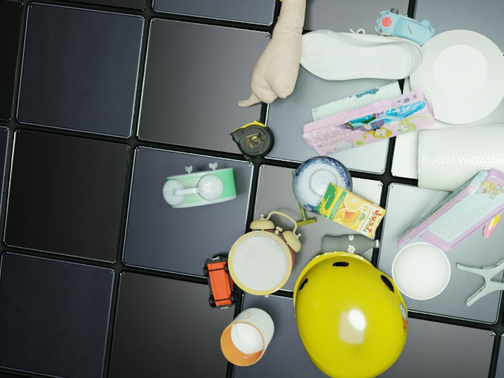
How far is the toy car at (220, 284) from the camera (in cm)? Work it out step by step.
Opposite edges: (216, 255), (225, 308)
True size ≈ 10.3 cm
Size in the image = sqrt((225 - 216)^2 + (308 - 255)^2) = 54 px
Focal length ≈ 640 px
Distance from the camera = focal length * true size / size in the image = 640 * 10.3 / 54 = 122.1 cm
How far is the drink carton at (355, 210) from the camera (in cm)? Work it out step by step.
Opposite edges: (323, 196), (380, 223)
True size ≈ 11.6 cm
Size in the image = sqrt((380 - 323)^2 + (223 - 196)^2) = 63 px
Distance from the camera = focal length * true size / size in the image = 640 * 11.6 / 63 = 117.8 cm
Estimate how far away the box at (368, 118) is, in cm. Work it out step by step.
Opposite edges: (306, 142), (430, 105)
True size ≈ 23.5 cm
Size in the image = sqrt((430 - 306)^2 + (142 - 105)^2) = 129 px
Distance from the camera = focal length * true size / size in the image = 640 * 23.5 / 129 = 116.6 cm
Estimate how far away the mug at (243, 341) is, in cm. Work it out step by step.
Opposite edges: (247, 308), (247, 366)
True size ≈ 10.8 cm
Size in the image = 366 - 308 = 58 px
Distance from the camera = focal length * true size / size in the image = 640 * 10.8 / 58 = 119.2 cm
